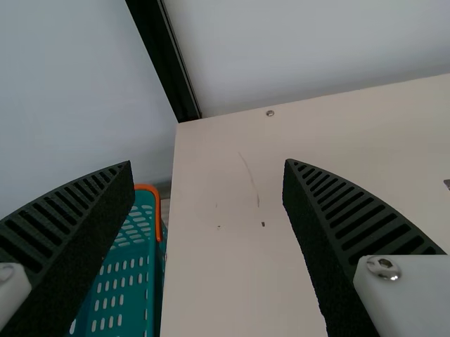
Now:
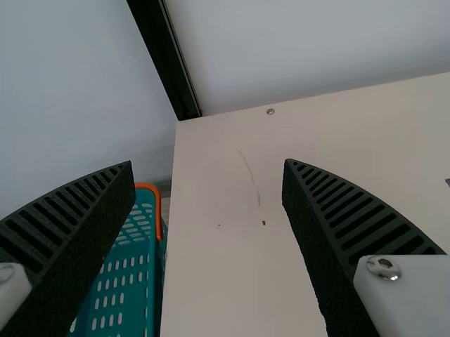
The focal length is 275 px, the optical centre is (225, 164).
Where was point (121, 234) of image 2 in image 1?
[121, 235]
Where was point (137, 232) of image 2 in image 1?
[137, 233]
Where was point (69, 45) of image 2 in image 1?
[69, 47]
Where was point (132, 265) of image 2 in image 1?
[132, 267]
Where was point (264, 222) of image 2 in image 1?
[263, 224]
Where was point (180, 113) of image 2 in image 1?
[180, 115]
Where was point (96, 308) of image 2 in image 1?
[96, 310]
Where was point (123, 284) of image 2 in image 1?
[123, 286]
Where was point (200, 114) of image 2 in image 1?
[200, 116]
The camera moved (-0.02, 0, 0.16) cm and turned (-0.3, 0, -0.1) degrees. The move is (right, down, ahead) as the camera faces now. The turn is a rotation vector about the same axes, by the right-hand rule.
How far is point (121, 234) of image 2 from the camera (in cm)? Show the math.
Match in image 1: (121, 235)
Lens distortion: small
Corrected for the turn = (121, 235) rotated by (0.3, 0, 0.1) degrees = (121, 233)
Shift in y = 233 - 234 = -1 px, too small to triangulate
Estimated depth ≈ 57.9 cm
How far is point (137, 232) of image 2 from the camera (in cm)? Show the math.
Match in image 1: (137, 233)
Lens distortion: small
Corrected for the turn = (137, 233) rotated by (0.3, 0, 0.1) degrees = (137, 231)
Shift in y = 231 - 232 = -1 px, too small to triangulate
Estimated depth ≈ 58.1 cm
